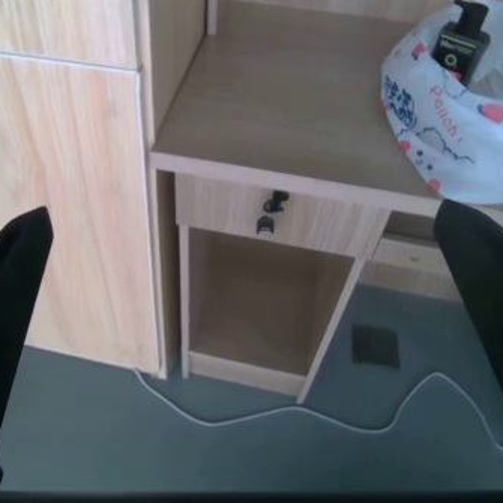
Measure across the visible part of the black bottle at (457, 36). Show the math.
Real size ≈ 5.7 cm
Edge pixels: (441, 29), (484, 49)
Apparent size = sqrt((484 - 441)^2 + (49 - 29)^2) = 47 px
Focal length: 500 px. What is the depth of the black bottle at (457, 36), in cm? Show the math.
Distance = focal length * real size / apparent size = 500 * 5.7 / 47 = 60.6 cm
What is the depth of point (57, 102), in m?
0.58
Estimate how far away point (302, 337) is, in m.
1.05
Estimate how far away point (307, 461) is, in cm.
101.7
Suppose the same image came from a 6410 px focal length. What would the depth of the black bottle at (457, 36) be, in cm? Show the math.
Distance = focal length * real size / apparent size = 6410 * 5.7 / 47 = 777.4 cm
